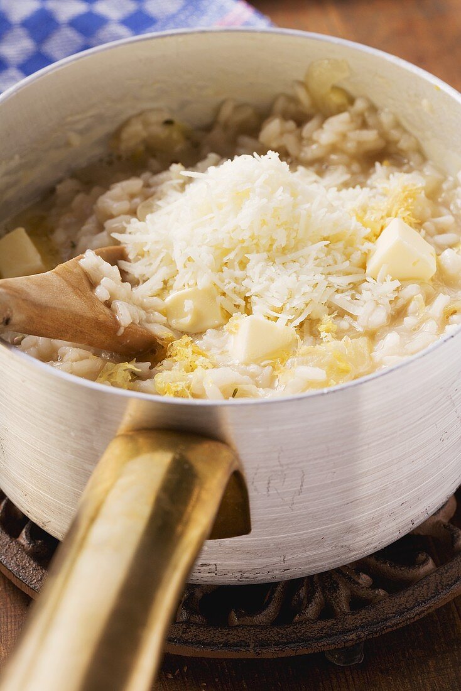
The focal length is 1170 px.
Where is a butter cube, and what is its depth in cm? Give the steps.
Location: (402, 254)
Endpoints: (374, 244), (436, 266)
Size in the image = sqrt((436 - 374)**2 + (266 - 244)**2) = 66 px
True size ~ 2.3 cm
Depth = focal length * true size / size in the image = 1170 * 2.3 / 66 = 40.8 cm
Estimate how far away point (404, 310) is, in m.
0.408
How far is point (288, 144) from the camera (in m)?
0.481
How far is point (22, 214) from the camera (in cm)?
47.9
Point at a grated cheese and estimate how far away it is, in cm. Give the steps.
Location: (255, 240)
Endpoints: (114, 236), (371, 242)
Size in the image = sqrt((371 - 114)**2 + (242 - 236)**2) = 257 px
True size ~ 9.0 cm
Depth = focal length * true size / size in the image = 1170 * 9.0 / 257 = 41.0 cm
